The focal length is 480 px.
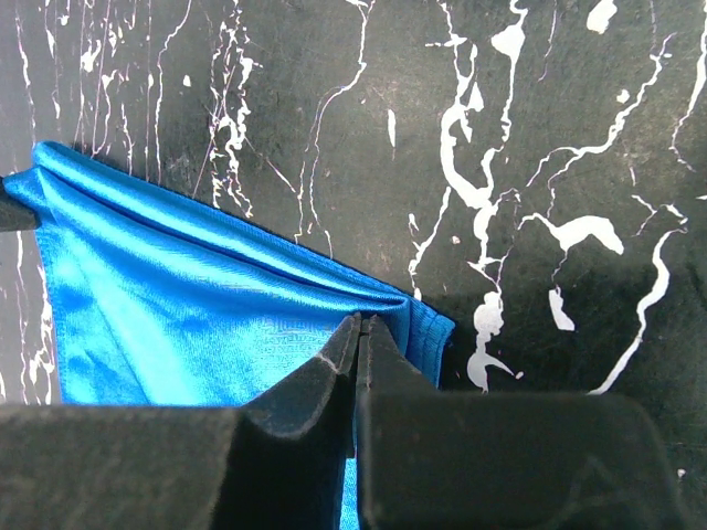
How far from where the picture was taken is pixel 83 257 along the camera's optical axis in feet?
0.83

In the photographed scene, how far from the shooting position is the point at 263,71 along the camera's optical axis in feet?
0.55

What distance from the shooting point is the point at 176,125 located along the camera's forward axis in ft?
0.68

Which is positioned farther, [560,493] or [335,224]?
[335,224]

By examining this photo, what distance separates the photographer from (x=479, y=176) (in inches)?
4.90

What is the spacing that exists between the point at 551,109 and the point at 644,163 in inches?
0.96

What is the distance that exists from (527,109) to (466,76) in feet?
0.06

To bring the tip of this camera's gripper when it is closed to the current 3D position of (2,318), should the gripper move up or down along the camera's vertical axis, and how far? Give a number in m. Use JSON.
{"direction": "down", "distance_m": 0.024}

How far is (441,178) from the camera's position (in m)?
0.13

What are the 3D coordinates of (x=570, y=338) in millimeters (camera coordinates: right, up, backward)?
(55, -18, -116)

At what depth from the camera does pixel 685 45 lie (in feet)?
0.30

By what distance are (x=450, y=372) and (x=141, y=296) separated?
158 mm

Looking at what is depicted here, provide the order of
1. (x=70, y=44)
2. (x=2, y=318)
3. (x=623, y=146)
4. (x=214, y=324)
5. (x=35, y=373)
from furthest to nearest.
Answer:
(x=2, y=318)
(x=35, y=373)
(x=70, y=44)
(x=214, y=324)
(x=623, y=146)

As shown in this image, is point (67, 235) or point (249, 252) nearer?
point (249, 252)

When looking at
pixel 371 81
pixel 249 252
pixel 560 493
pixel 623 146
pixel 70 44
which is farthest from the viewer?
pixel 70 44

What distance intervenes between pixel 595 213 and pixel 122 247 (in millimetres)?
202

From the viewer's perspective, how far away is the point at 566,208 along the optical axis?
4.40 inches

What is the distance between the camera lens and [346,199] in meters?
0.15

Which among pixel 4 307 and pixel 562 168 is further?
pixel 4 307

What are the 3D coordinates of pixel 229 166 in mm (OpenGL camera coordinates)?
(-47, 38, -188)

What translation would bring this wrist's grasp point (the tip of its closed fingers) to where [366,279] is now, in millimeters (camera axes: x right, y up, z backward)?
(2, 14, -4)

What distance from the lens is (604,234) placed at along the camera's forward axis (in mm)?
107

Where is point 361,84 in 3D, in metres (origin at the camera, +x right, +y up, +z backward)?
(0.003, 0.054, -0.143)

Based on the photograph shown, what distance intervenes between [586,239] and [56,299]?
293 millimetres

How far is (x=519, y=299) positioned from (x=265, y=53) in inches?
4.65

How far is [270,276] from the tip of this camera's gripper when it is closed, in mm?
46

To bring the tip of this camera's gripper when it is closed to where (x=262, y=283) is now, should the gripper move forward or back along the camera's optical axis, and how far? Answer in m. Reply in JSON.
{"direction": "forward", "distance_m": 0.029}
